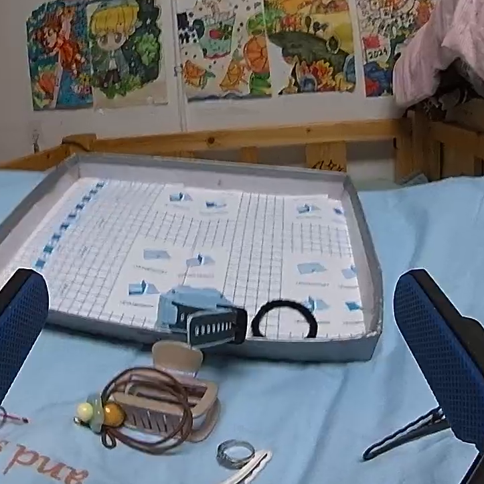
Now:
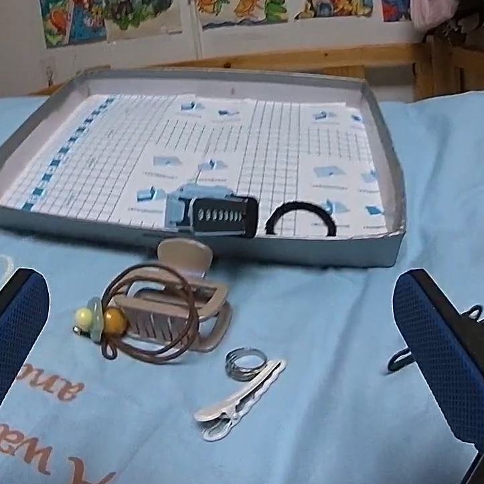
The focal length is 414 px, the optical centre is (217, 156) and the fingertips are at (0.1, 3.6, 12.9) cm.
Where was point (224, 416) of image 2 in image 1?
out of view
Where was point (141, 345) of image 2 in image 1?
[138, 435]
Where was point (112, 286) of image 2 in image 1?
[111, 385]
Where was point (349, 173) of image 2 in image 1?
[330, 269]
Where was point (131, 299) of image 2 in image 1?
[129, 397]
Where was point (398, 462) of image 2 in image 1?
out of view
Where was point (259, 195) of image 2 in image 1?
[245, 295]
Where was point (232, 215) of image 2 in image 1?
[223, 326]
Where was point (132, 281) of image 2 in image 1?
[129, 380]
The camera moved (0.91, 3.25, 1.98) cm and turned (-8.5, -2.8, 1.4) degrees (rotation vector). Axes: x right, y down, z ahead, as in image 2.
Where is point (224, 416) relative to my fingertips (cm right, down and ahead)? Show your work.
Same point in image 1: out of view, so can't triangulate
Depth by eye ≈ 15.5 cm
Right of the camera ≈ 0.3 cm
Down from the camera ≈ 11.4 cm
From the fingertips = (right, down, depth) - fingertips = (0.3, 11.4, 15.5) - (0.1, 3.6, 12.9) = (0.2, 7.8, 2.6) cm
Between the fingers? no
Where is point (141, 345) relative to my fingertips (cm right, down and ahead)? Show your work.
Same point in image 1: (138, 435)
Lens distortion: too large to triangulate
Depth by eye ≈ 20.7 cm
Right of the camera ≈ -4.2 cm
Down from the camera ≈ 10.3 cm
From the fingertips = (right, down, depth) - fingertips = (-4.2, 10.3, 20.7) - (0.1, 3.6, 12.9) = (-4.3, 6.7, 7.8) cm
Between the fingers? no
